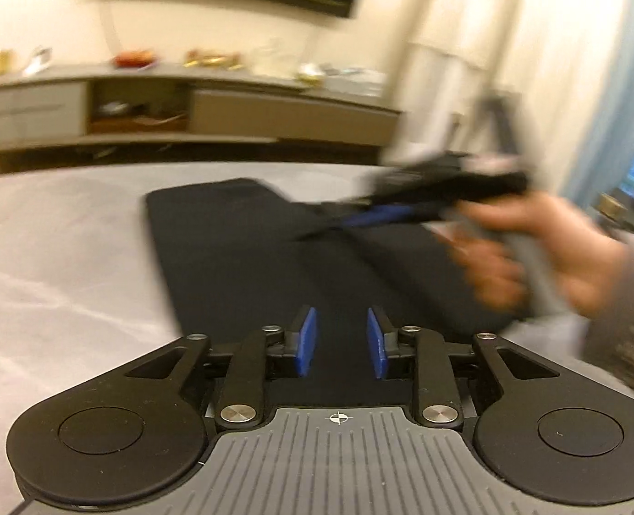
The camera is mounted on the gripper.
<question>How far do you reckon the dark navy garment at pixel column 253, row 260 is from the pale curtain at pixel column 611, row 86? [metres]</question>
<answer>2.173 metres</answer>
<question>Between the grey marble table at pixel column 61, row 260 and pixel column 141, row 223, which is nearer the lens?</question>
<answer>the grey marble table at pixel column 61, row 260</answer>
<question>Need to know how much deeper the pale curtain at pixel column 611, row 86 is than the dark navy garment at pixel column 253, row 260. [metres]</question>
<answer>0.879 metres</answer>
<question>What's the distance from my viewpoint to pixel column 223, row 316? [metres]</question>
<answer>0.268 metres</answer>
